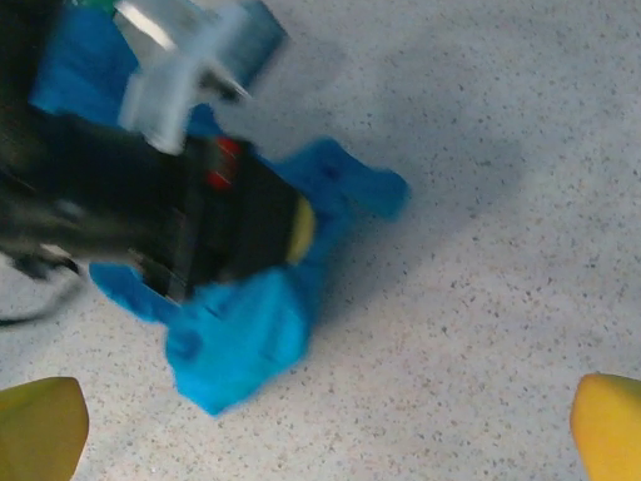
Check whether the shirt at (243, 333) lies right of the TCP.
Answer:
Nope
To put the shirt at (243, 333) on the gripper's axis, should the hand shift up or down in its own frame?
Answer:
Go down.
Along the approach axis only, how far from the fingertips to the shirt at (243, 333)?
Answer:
It's 6.8 in.
